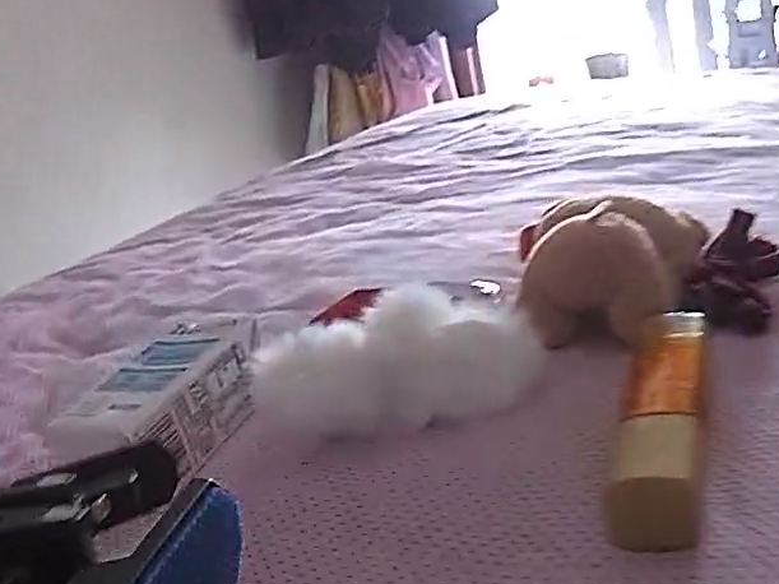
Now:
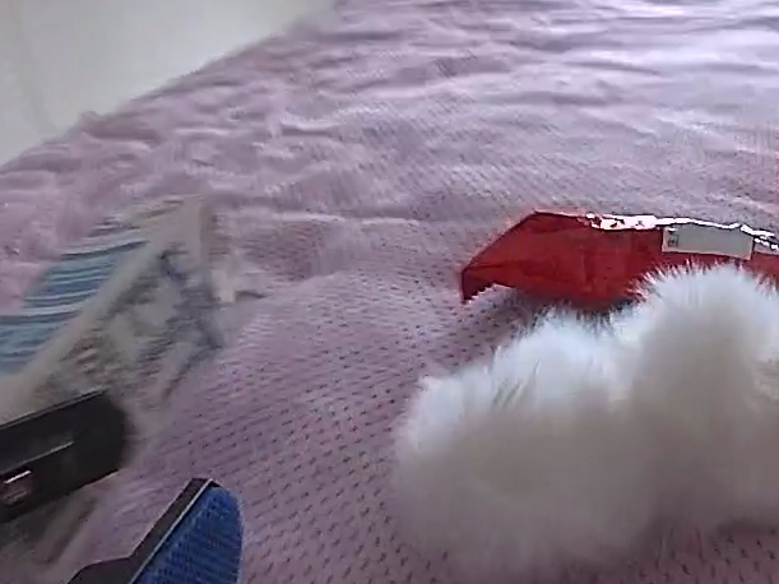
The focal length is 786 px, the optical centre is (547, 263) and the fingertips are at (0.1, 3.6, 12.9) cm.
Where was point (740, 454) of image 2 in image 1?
[424, 372]
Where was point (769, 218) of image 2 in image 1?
[504, 283]
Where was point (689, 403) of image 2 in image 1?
[395, 344]
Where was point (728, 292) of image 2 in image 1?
[419, 294]
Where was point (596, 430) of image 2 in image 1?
[346, 356]
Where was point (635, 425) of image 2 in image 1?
[368, 356]
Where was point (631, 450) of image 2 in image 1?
[364, 366]
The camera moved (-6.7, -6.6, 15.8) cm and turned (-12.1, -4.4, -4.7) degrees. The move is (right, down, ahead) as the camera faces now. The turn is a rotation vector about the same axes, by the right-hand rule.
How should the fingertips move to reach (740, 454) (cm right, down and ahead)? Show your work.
Match in image 1: (424, 372)
Lens distortion: small
With the camera's turn undone = (424, 372) rotated by (12.1, 4.4, 4.7) degrees = (484, 197)
Disparity in y = 197 - 454 = -257 px
Pixels from centre = 197 - 263 = -66 px
Depth = (focal length * move down - pixels from centre * move ahead) / disparity = (786 * (-6.6) - (-66) * 15.8) / (-257) = (-5187.6 - (-1042.8)) / (-257) = -4144.8 / (-257) = 16.1 cm
Right of the camera: about 4.1 cm
Down from the camera: about 4.1 cm
Offset = (right, down, depth) - fingertips = (4.1, 4.1, 16.1) - (0.1, 3.6, 12.9) = (4.0, 0.5, 3.2) cm
Is that point where the fingertips would close? no
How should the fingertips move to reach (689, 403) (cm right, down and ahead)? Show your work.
Match in image 1: (395, 344)
Lens distortion: small
With the camera's turn undone = (395, 344) rotated by (12.1, 4.4, 4.7) degrees = (457, 167)
Disparity in y = 167 - 403 = -236 px
Pixels from centre = 167 - 263 = -96 px
Depth = (focal length * move down - pixels from centre * move ahead) / disparity = (786 * (-6.6) - (-96) * 15.8) / (-236) = (-5187.6 - (-1516.8)) / (-236) = -3670.8 / (-236) = 15.6 cm
Right of the camera = (x - centre x) * depth / focal length = (689 - 547) * 15.6 / 786 = 2.8 cm
Down from the camera = (y - centre y) * depth / focal length = (403 - 263) * 15.6 / 786 = 2.8 cm
Offset = (right, down, depth) - fingertips = (2.8, 2.8, 15.6) - (0.1, 3.6, 12.9) = (2.7, -0.8, 2.7) cm
Is that point where the fingertips would close? no
